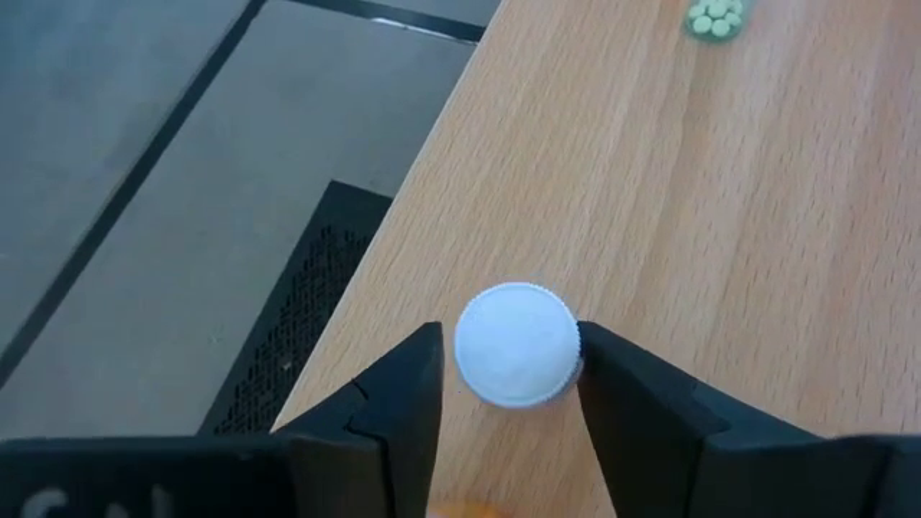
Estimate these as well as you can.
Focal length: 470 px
So how far away from us is the white cap at pixel x=514, y=343 in this picture? Roughly is fine.
0.09 m.
Determine whether the white cap at pixel x=514, y=343 is narrower than 0.05 m.
Yep.
